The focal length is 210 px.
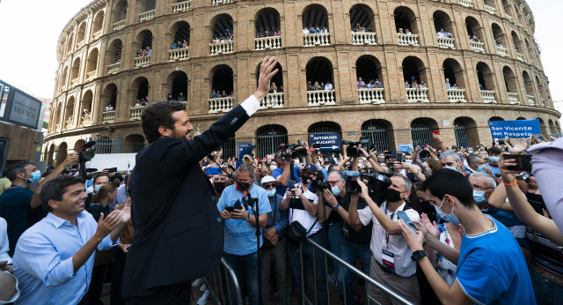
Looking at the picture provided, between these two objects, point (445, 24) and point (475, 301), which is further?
point (445, 24)

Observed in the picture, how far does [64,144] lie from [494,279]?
26933mm

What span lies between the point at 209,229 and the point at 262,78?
4.26ft

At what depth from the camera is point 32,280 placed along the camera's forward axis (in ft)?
6.57

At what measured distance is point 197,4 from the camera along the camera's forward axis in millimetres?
14977

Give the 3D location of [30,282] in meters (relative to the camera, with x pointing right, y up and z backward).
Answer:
(-2.35, -1.22, -1.99)

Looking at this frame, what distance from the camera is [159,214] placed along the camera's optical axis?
150 centimetres

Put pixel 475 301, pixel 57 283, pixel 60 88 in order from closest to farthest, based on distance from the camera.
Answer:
pixel 475 301, pixel 57 283, pixel 60 88

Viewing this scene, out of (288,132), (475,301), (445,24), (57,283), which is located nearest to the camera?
(475,301)

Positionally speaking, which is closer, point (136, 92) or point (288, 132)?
point (288, 132)

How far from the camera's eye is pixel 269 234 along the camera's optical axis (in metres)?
3.52

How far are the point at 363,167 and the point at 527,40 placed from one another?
2601cm

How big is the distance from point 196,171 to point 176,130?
372mm

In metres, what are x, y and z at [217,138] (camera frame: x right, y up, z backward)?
(-0.46, 0.10, -1.52)

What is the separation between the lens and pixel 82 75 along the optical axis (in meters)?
18.3

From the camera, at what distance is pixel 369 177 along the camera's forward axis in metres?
2.64

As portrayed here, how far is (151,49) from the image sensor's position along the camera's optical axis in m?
15.7

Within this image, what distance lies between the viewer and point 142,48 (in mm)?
17250

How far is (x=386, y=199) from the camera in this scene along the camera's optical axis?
3.01 meters

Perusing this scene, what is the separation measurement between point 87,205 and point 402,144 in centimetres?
1425

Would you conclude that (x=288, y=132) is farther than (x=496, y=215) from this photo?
Yes

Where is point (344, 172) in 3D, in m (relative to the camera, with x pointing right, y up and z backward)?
(0.82, -0.26, -2.77)

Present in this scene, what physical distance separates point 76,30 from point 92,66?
5945 millimetres
